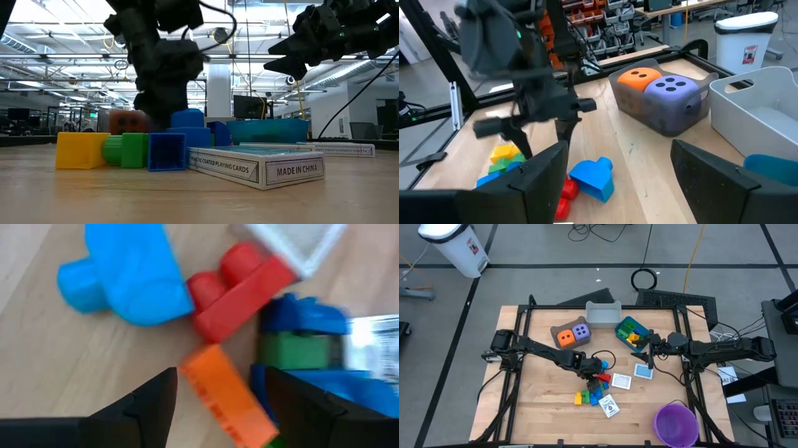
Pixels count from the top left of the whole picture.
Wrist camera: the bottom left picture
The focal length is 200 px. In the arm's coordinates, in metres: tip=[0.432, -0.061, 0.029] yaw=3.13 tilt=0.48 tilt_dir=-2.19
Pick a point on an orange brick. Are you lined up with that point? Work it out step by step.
Orange brick: pixel (228, 395)
Where the gripper would land: (219, 373)
Gap right in the picture ≈ 0.005 m
Gap up in the picture ≈ -0.012 m
Picture right, in the arm's axes = (cos(yaw), sin(yaw)) = (cos(3.13), sin(3.13)) = (-1.000, 0.012)
Picture up, in the arm's axes = (-sin(yaw), cos(yaw)) = (-0.012, -1.000)
Move = gap right × picture right + gap up × picture up = 0.005 × (-1.000, 0.012) + (-0.012) × (-0.012, -1.000) = (-0.005, 0.012) m
Goal = tip + move = (0.432, -0.061) + (-0.005, 0.012) = (0.427, -0.049) m
Distance to move = √((-0.005)² + 0.012²) = 0.013 m
Lined up (within 0.02 m)? 0.013 < 0.02, so yes
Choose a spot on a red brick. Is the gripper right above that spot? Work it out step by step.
Red brick: pixel (240, 289)
Where the gripper would land: (219, 373)
Gap right in the picture ≈ 0.013 m
Gap up in the picture ≈ 0.047 m
Picture right, in the arm's axes = (cos(yaw), sin(yaw)) = (cos(3.13), sin(3.13)) = (-1.000, 0.012)
Picture up, in the arm's axes = (-sin(yaw), cos(yaw)) = (-0.012, -1.000)
Move = gap right × picture right + gap up × picture up = 0.013 × (-1.000, 0.012) + 0.047 × (-0.012, -1.000) = (-0.014, -0.047) m
Goal = tip + move = (0.432, -0.061) + (-0.014, -0.047) = (0.418, -0.108) m
Distance to move = √((-0.014)² + (-0.047)²) = 0.049 m
Lined up (within 0.02 m)? 0.049 ≥ 0.02, so no
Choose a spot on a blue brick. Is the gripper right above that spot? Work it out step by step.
Blue brick: pixel (127, 277)
Where the gripper would land: (219, 373)
Gap right in the picture ≈ -0.048 m
Gap up in the picture ≈ 0.049 m
Picture right, in the arm's axes = (cos(yaw), sin(yaw)) = (cos(3.13), sin(3.13)) = (-1.000, 0.012)
Picture up, in the arm's axes = (-sin(yaw), cos(yaw)) = (-0.012, -1.000)
Move = gap right × picture right + gap up × picture up = -0.048 × (-1.000, 0.012) + 0.049 × (-0.012, -1.000) = (0.047, -0.050) m
Goal = tip + move = (0.432, -0.061) + (0.047, -0.050) = (0.479, -0.111) m
Distance to move = √(0.047² + (-0.050)²) = 0.069 m
Lined up (within 0.02 m)? 0.069 ≥ 0.02, so no
